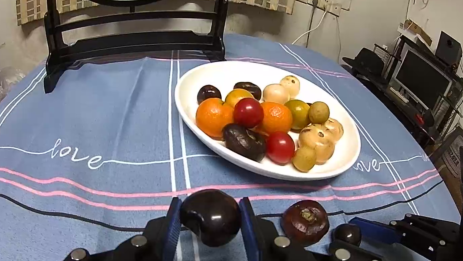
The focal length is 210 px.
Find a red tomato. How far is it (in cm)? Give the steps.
Pixel: (247, 110)
Opposite edges: (235, 106), (263, 119)
Size in pixels = sqrt((263 - 235)^2 + (119 - 106)^2) = 31 px
Physical size ≈ 3.0 cm
Distance from the camera = focal length * physical size / size in pixels = 210 * 3.0 / 31 = 20.3 cm
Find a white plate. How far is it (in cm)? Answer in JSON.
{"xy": [225, 73], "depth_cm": 31.7}
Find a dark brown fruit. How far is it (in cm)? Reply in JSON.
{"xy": [305, 222], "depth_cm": 14.9}
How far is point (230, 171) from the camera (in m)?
0.20
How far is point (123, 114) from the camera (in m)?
0.24
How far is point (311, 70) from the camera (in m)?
0.41
